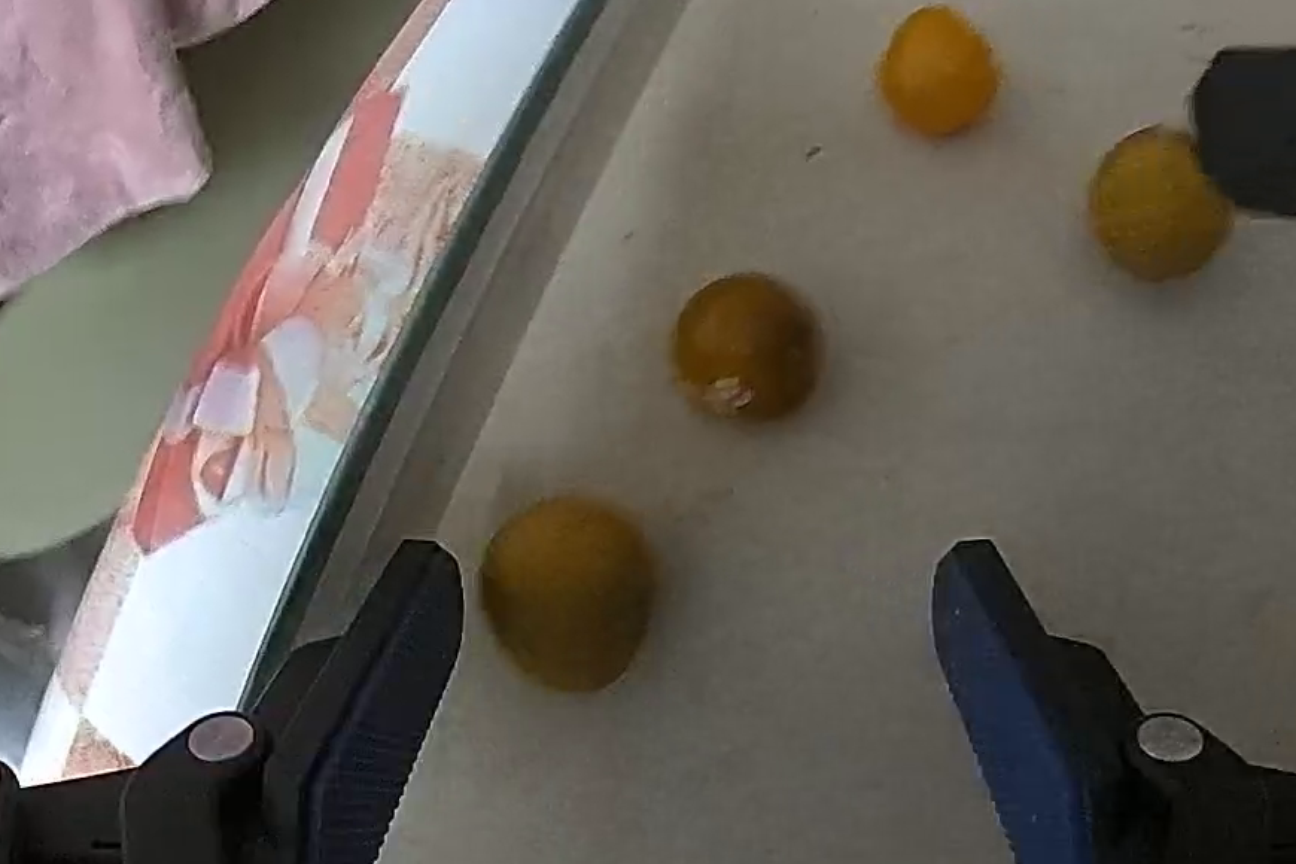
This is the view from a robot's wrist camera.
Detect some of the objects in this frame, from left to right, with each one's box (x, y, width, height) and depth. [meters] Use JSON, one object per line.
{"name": "brown round fruit", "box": [480, 498, 177, 195], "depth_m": 0.121}
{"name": "brown round fruit", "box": [670, 273, 152, 149], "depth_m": 0.133}
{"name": "orange round fruit", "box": [876, 4, 124, 133], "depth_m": 0.151}
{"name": "orange round fruit", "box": [1087, 127, 146, 156], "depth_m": 0.132}

